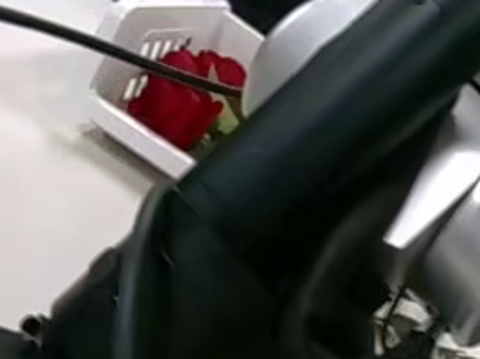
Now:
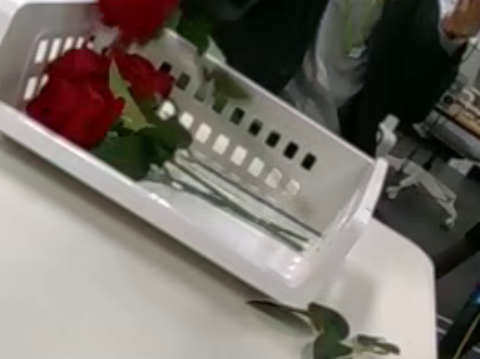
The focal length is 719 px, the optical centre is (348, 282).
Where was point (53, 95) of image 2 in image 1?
[153, 96]
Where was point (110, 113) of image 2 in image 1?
[207, 116]
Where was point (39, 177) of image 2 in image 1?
[138, 176]
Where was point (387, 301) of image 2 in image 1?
hidden
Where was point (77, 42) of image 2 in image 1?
[176, 45]
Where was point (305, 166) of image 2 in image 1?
hidden
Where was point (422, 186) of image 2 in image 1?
hidden
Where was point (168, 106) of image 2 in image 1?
hidden
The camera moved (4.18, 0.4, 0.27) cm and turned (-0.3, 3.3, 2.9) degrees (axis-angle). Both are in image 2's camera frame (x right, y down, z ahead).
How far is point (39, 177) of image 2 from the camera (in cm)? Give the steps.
Same point in image 1: (138, 176)
Lens distortion: small
Corrected for the turn = (138, 176) rotated by (0.3, -3.3, -2.9) degrees = (87, 182)
Disparity in x = 87 − 39 = 48 px
Pixels from centre = 87 − 348 = -261 px
Depth = (focal length × move right − pixels from centre × move ahead) / disparity = (719 × 4.18 − (-261) × 0.27) / 48 = (3005.42 − (-70.47)) / 48 = 3075.89 / 48 = 64.1 cm
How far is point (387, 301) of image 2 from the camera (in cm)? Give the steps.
Same point in image 1: hidden, so can't triangulate
Estimated depth ≈ 83.6 cm
